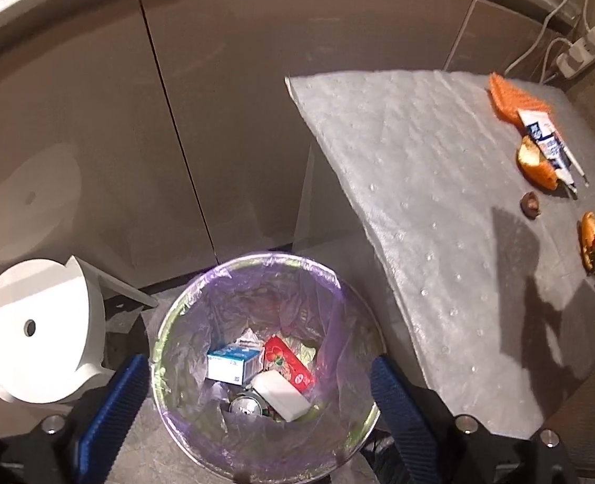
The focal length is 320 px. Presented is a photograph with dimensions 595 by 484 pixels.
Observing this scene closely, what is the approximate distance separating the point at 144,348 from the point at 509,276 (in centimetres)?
91.8

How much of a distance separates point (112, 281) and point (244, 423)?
0.448 metres

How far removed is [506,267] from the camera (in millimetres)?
236

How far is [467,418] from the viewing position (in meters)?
0.071

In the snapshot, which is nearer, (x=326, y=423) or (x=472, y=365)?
(x=472, y=365)

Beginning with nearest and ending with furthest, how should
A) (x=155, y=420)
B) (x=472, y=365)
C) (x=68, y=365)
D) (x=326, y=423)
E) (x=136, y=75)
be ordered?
1. (x=472, y=365)
2. (x=136, y=75)
3. (x=326, y=423)
4. (x=68, y=365)
5. (x=155, y=420)

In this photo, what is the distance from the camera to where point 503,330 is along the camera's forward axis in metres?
0.212

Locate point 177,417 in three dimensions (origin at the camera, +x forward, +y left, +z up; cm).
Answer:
(30.9, 13.3, -19.7)

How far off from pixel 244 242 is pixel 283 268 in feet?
1.435

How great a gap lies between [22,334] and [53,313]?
3.42 inches

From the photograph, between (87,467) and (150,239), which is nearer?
(87,467)

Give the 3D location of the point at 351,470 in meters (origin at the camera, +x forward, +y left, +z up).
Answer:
(0.740, -0.174, -0.631)

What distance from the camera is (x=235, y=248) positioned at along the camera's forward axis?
2.670 feet

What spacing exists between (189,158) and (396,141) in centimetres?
32.5

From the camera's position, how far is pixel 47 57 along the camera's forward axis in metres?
0.225

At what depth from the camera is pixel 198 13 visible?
0.274 m

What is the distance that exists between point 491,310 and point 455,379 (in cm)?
6.4

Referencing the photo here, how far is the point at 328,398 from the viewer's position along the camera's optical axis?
0.450 meters

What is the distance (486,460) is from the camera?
2.20 inches

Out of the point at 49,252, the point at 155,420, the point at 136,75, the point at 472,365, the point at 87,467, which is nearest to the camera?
the point at 87,467

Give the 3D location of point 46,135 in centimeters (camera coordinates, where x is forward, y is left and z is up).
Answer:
(30.7, 31.2, 14.9)

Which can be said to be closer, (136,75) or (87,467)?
(87,467)

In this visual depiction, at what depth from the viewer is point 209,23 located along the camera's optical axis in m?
0.290
